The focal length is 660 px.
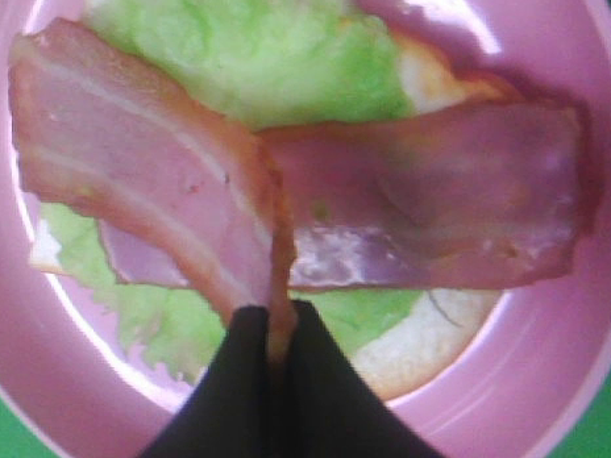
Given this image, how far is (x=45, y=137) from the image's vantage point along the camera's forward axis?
0.161 metres

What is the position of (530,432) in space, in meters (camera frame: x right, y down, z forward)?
(0.052, 0.047, 0.162)

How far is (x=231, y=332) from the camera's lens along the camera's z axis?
0.106 metres

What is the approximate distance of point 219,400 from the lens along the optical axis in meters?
0.087

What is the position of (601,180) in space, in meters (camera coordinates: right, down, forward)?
(0.062, -0.010, 0.145)

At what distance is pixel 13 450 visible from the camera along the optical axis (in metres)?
0.266

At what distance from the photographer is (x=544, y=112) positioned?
0.477 feet

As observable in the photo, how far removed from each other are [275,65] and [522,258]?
7.3 centimetres

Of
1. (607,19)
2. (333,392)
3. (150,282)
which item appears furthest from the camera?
(150,282)

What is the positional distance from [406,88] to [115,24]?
0.077m

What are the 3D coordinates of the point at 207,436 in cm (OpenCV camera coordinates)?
(-1.2, 2.4, 7.8)

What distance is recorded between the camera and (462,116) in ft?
0.483

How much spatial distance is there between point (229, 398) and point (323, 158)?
0.262 feet

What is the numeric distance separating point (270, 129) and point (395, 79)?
0.108ft

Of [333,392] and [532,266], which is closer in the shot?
[333,392]

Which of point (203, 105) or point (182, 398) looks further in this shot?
point (182, 398)

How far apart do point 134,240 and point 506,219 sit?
9.4cm

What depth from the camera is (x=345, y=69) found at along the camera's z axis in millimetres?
153

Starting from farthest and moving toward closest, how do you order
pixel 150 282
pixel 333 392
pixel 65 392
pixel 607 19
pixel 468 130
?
pixel 65 392
pixel 150 282
pixel 468 130
pixel 607 19
pixel 333 392

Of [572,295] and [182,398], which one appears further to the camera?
[182,398]

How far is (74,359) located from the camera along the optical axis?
220 millimetres

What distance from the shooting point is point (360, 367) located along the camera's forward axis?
0.177 meters

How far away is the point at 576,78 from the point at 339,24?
52 mm
